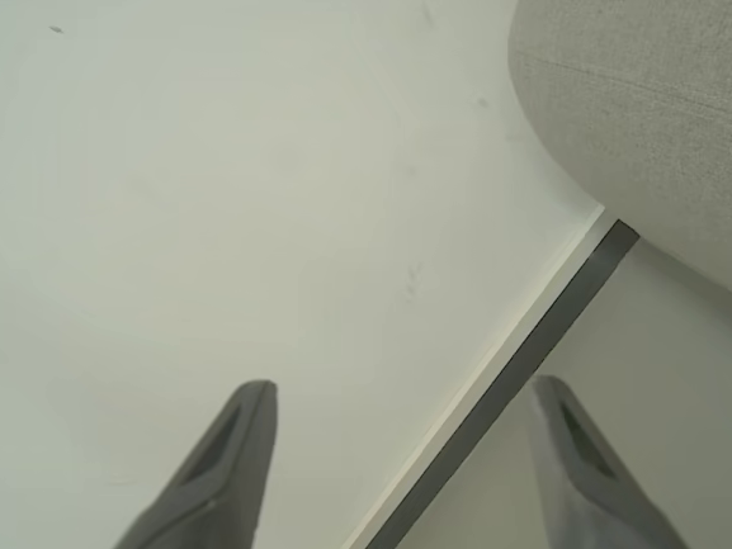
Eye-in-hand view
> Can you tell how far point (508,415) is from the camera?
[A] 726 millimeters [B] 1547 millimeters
[A]
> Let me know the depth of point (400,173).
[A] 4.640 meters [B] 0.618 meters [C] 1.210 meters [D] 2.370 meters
[B]
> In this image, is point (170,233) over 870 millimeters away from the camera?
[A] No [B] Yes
[A]
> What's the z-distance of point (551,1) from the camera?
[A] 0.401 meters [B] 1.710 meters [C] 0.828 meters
[A]
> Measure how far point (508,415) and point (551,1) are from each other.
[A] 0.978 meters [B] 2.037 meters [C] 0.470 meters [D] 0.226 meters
[C]
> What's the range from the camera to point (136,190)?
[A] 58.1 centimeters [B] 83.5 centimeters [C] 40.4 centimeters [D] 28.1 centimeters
[A]
